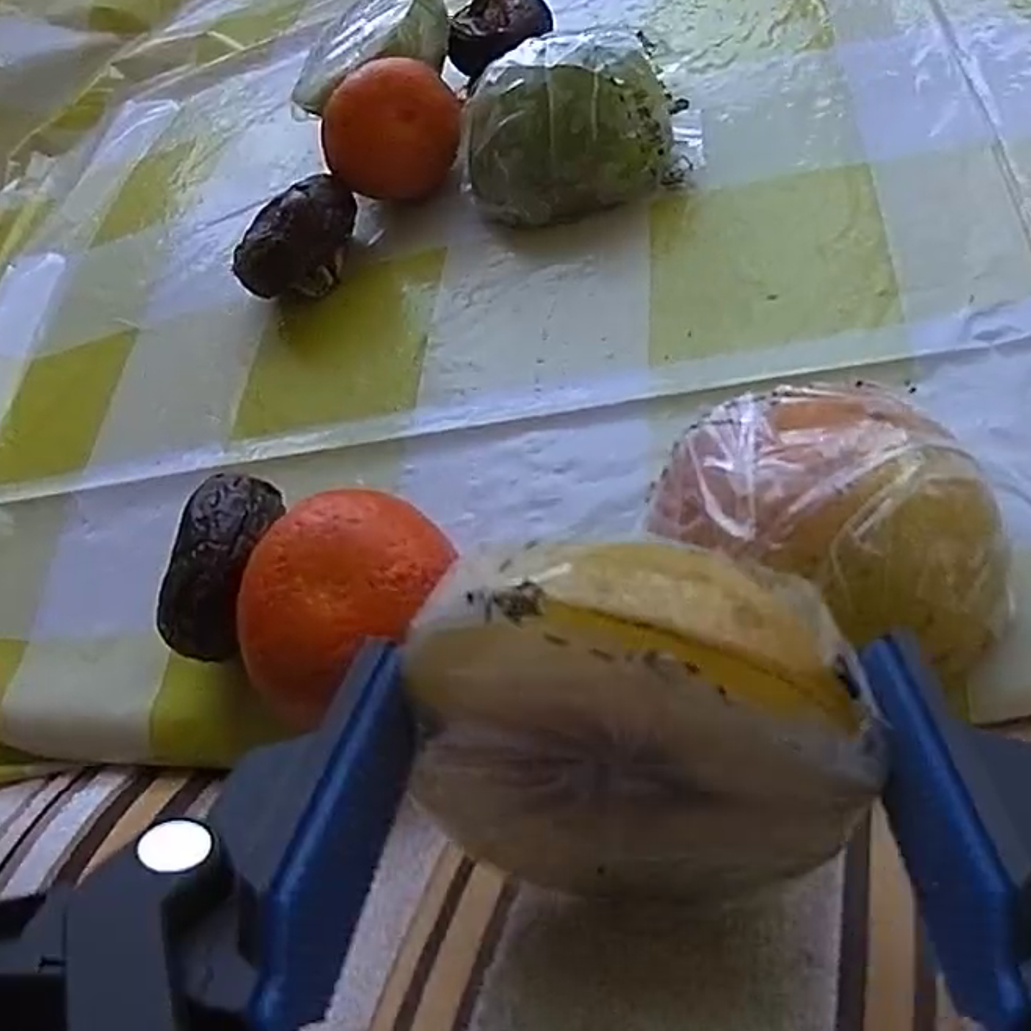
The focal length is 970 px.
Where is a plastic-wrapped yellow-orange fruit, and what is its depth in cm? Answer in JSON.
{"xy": [834, 486], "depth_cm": 14.4}
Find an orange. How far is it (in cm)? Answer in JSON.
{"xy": [347, 564], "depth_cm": 15.4}
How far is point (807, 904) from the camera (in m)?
0.13
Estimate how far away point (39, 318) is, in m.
0.31
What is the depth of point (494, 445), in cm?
20.9
